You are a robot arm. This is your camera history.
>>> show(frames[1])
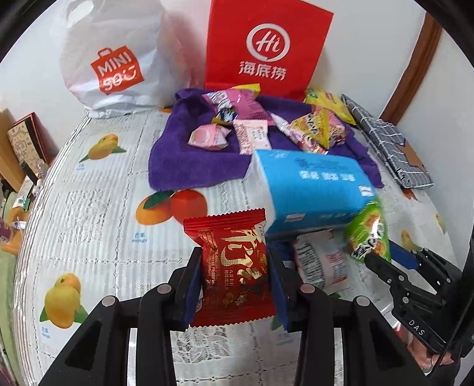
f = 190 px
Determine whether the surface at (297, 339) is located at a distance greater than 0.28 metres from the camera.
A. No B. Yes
A.
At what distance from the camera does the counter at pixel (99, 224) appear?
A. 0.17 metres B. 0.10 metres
A.
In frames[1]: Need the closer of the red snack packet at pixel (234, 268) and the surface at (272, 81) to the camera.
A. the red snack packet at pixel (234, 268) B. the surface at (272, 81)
A.
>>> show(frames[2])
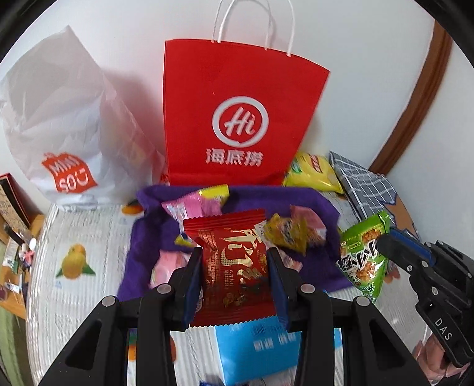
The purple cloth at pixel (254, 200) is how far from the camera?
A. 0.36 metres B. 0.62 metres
A.
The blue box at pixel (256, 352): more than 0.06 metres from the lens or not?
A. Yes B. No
A.
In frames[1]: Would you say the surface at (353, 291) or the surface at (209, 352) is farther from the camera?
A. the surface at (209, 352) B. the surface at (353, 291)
B.
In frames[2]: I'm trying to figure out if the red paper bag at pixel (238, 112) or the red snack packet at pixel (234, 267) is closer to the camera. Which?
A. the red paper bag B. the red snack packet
B.
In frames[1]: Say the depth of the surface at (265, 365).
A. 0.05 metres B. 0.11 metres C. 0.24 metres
B.
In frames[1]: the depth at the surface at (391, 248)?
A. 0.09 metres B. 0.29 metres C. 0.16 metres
C.
